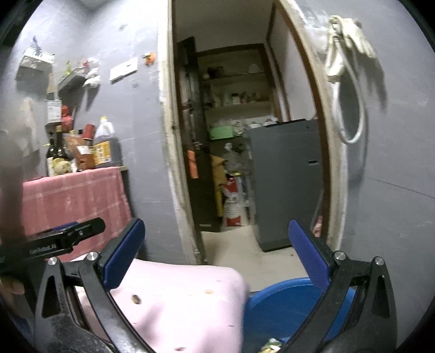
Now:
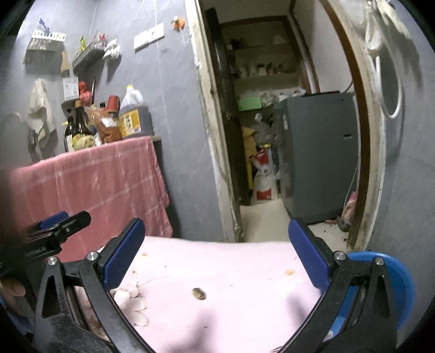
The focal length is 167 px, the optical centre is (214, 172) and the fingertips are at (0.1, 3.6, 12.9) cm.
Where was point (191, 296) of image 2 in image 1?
[131, 301]
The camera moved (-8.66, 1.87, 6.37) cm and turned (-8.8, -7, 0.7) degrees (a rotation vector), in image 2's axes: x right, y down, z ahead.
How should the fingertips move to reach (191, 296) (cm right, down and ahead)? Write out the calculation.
In image 1: (131, 301)
Lens distortion: too large to triangulate
Estimated depth: about 19.5 cm
Right of the camera: about -3.3 cm
Down from the camera: about 18.3 cm
From the fingertips = (right, down, depth) - fingertips = (-3.3, 18.3, 19.5) - (0.1, 3.6, 12.9) = (-3.4, 14.7, 6.6) cm
Is that point where the fingertips would close? no
